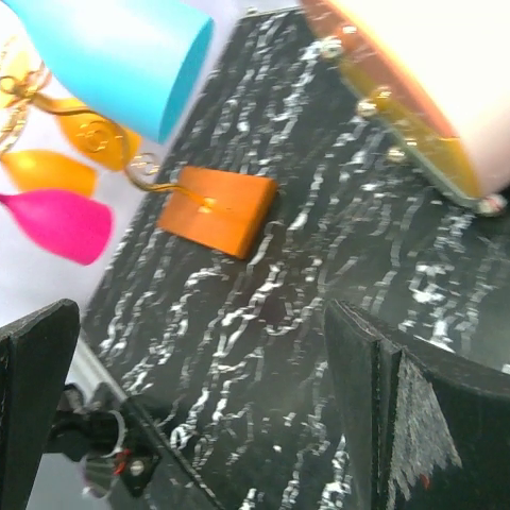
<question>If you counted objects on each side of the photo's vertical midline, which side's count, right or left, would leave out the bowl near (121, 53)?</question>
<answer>right</answer>
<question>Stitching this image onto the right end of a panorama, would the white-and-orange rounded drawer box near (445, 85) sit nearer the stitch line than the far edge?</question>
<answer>no</answer>
